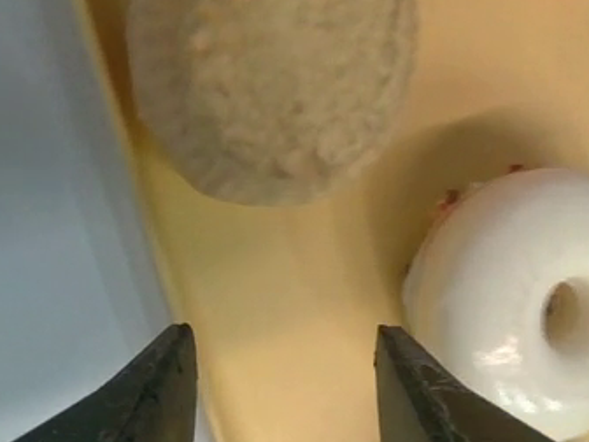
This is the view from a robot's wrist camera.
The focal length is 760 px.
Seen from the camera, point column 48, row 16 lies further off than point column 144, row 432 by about 8.1 cm.
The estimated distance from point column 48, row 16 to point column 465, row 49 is 10.7 cm.
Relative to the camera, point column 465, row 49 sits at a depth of 20.4 cm.
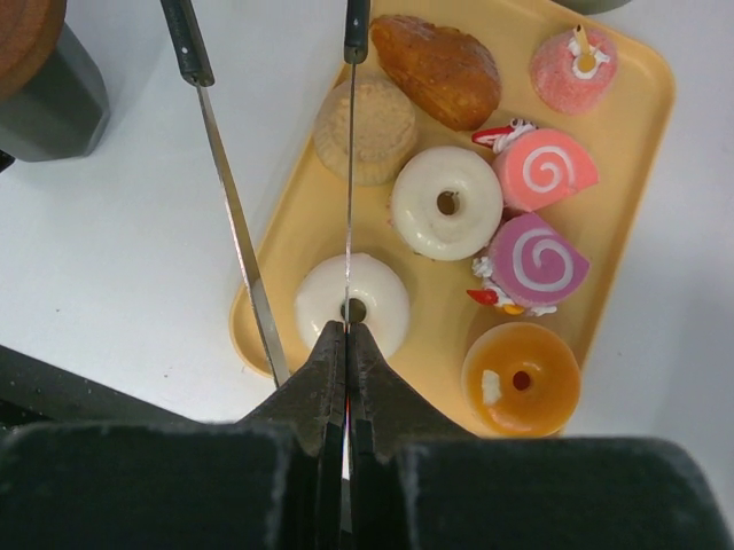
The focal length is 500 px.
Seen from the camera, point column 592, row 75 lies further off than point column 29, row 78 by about 11.9 cm.
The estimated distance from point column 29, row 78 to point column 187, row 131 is 12.2 cm.
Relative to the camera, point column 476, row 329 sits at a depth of 32.3 cm.
